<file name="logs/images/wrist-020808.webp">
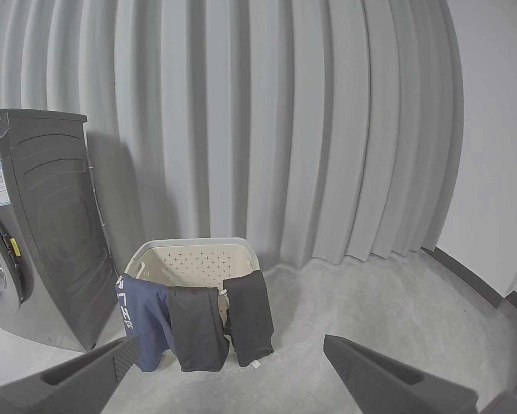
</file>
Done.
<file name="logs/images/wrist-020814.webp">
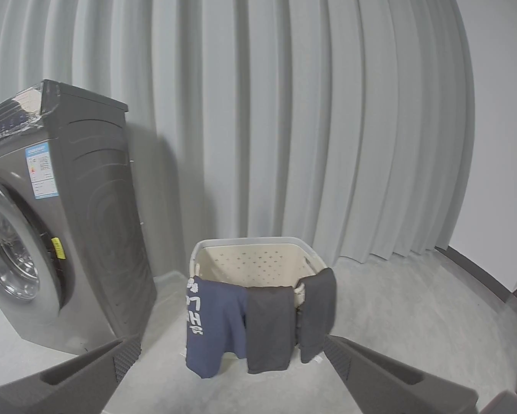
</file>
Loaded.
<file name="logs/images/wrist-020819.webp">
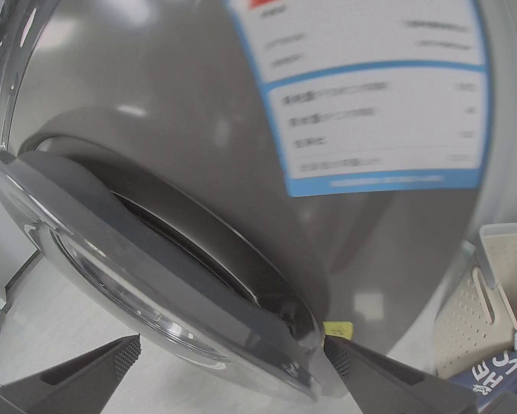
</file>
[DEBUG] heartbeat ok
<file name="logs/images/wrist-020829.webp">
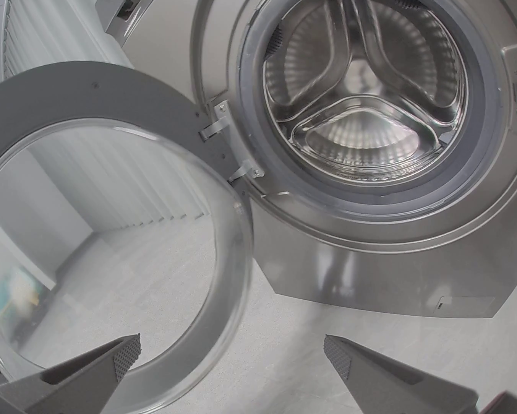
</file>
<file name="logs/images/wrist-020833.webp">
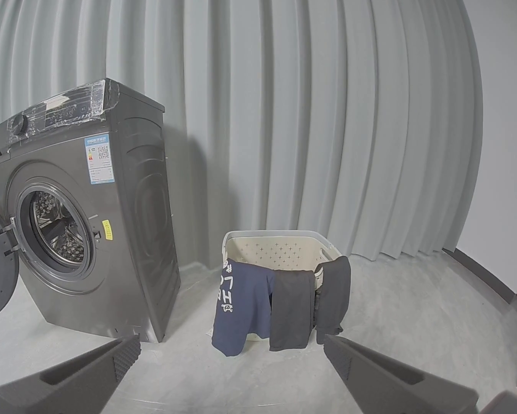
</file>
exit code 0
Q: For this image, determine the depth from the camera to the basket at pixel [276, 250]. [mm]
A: 804 mm.
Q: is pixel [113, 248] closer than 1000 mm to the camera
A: Yes.
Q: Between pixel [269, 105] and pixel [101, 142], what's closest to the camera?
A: Pixel [101, 142].
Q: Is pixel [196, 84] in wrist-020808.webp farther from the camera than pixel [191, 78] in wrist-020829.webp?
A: Yes.
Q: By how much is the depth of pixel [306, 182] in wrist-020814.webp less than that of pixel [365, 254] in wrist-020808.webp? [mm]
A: 236 mm.
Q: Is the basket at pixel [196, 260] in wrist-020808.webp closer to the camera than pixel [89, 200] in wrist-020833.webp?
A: No.
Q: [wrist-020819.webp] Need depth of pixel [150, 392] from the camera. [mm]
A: 438 mm.
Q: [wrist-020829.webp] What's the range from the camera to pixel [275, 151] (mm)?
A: 306 mm.
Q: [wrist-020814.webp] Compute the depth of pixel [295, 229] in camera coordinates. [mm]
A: 1045 mm.
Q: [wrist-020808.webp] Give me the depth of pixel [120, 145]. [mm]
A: 796 mm.
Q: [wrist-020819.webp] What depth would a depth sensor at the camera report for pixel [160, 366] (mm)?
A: 524 mm.
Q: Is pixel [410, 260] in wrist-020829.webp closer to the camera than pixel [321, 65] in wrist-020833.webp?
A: Yes.
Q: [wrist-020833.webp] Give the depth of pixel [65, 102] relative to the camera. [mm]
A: 309 mm.
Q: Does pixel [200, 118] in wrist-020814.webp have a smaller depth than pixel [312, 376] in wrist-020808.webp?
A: No.
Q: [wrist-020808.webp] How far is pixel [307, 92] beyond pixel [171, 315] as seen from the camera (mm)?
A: 465 mm.
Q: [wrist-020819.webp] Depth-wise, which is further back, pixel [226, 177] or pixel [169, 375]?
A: Pixel [169, 375].
